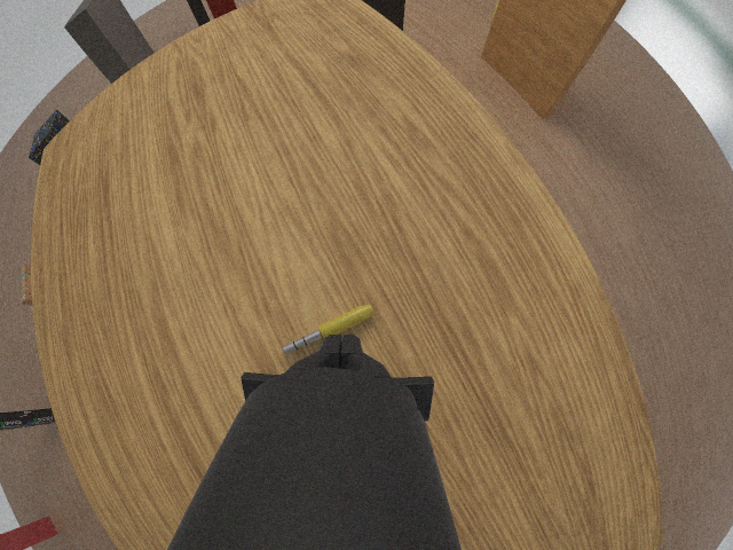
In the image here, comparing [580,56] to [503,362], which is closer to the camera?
[503,362]

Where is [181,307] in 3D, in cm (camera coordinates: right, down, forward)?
(-15.1, 2.7, 21.0)

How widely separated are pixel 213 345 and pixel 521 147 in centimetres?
159.5

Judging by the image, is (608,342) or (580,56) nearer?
(608,342)

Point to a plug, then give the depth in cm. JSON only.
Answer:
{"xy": [332, 328], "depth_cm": 19.6}

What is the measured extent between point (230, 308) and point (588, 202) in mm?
1675

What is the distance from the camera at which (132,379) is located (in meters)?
0.197

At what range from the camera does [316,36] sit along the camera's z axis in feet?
0.912

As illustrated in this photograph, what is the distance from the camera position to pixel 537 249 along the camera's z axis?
216 mm

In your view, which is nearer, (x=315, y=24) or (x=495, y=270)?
(x=495, y=270)

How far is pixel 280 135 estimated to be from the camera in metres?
0.242

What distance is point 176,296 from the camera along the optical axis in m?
0.213

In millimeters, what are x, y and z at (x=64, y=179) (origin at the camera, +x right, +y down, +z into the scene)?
(-427, -135, 251)

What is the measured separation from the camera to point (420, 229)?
22.0 centimetres

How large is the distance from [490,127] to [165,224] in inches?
12.40

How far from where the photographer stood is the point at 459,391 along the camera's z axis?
0.194m

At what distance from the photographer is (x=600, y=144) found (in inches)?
51.88

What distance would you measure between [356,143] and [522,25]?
1650 mm
